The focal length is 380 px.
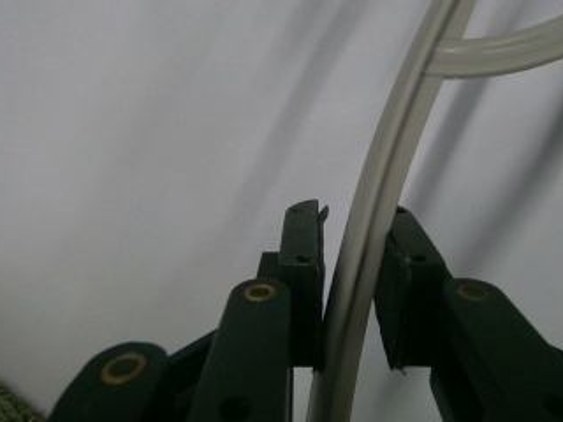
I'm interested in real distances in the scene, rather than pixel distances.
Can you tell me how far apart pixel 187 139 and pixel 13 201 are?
0.088 metres

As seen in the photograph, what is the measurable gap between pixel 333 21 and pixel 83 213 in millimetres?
142

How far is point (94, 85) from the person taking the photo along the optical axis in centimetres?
18.8

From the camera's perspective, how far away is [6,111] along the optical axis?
195mm

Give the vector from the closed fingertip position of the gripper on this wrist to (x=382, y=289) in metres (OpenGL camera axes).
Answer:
(0.006, -0.010, 0.028)

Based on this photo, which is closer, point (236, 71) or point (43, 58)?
point (236, 71)

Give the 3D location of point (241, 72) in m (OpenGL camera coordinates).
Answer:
(-0.018, 0.063, -0.175)

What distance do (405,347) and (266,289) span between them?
0.101 feet

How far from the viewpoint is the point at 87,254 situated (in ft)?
0.572

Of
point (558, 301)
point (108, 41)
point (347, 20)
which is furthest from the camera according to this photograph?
point (108, 41)

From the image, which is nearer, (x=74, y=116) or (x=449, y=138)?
(x=449, y=138)

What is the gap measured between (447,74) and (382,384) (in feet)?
0.380

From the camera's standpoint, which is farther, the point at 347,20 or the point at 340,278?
the point at 347,20

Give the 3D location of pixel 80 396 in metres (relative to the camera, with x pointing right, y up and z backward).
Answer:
(-0.028, -0.026, -0.054)

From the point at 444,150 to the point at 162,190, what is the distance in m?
0.122

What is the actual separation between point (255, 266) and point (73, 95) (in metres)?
0.123

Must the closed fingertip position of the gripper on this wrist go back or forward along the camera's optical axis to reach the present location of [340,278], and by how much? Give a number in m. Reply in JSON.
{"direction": "back", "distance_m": 0.028}

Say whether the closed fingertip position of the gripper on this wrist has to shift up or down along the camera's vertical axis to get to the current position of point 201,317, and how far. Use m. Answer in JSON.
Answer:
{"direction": "down", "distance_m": 0.036}

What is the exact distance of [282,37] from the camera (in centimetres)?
17.4

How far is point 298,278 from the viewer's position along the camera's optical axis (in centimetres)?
7.9

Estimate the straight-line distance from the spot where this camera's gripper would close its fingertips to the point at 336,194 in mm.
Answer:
48

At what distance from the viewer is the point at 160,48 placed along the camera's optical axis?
0.607 feet

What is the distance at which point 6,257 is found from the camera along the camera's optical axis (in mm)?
182

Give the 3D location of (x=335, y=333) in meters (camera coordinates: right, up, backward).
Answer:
(0.012, -0.027, -0.083)

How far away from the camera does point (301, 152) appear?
0.164 m

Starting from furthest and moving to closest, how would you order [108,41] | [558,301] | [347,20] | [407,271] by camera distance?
[108,41], [347,20], [558,301], [407,271]

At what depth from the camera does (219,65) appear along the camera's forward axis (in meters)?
0.178
